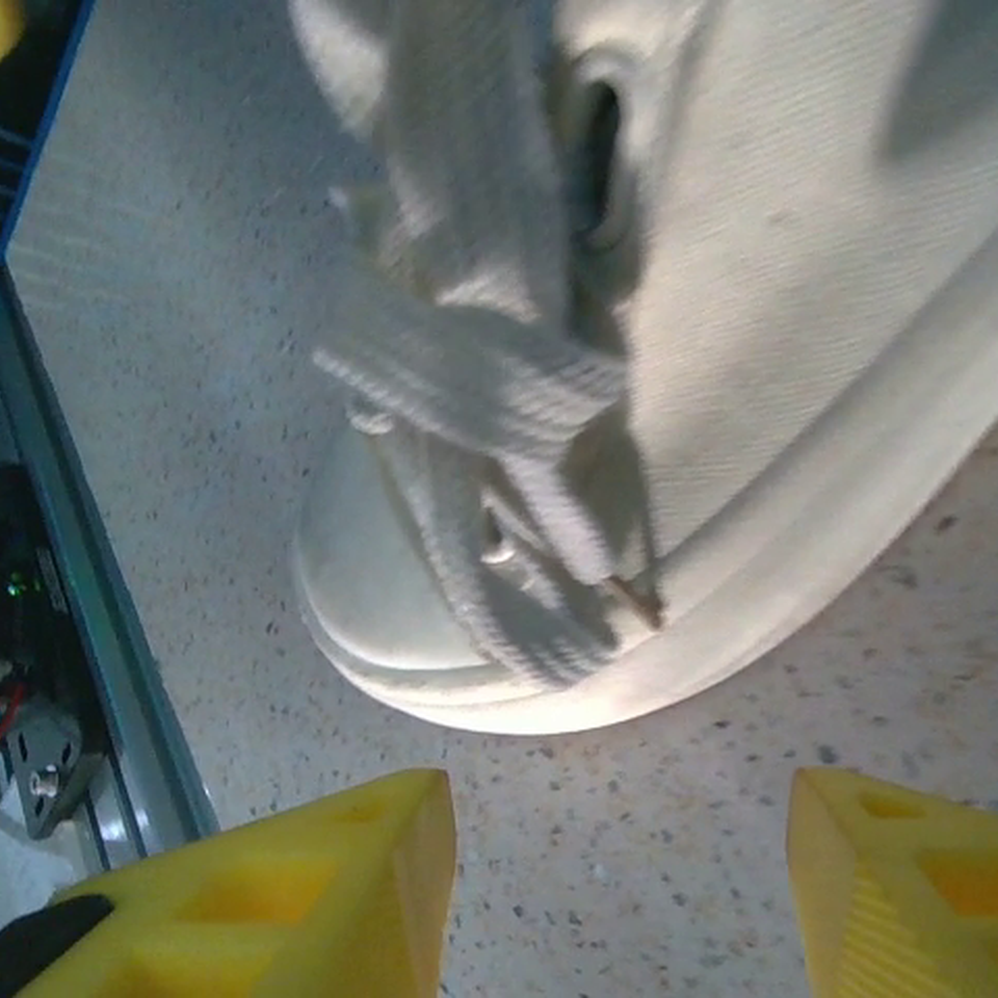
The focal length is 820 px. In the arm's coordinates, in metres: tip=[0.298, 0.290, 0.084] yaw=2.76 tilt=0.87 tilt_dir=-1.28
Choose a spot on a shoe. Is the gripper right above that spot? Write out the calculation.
Shoe: pixel (710, 275)
Going straight down, the gripper lands at: (853, 749)
Gap right in the image: about 0.009 m (measured parallel to the ground, though from here the point appears left of the landing spot)
Gap up in the image: about 0.065 m
Image right, in the arm's axes = (cos(yaw), sin(yaw)) = (cos(2.76), sin(2.76)) = (-0.928, 0.372)
Image up, in the arm's axes = (-sin(yaw), cos(yaw)) = (-0.372, -0.928)
Move = gap right * image right + gap up * image up = 0.009 * (-0.928, 0.372) + 0.065 * (-0.372, -0.928) = (-0.033, -0.057) m
Target = tip + move = (0.298, 0.290) + (-0.033, -0.057) = (0.265, 0.233) m
Distance to move = sqrt((-0.033)^2 + (-0.057)^2) = 0.066 m
Lined up (within 0.02 m)? 0.066 >= 0.02, so no
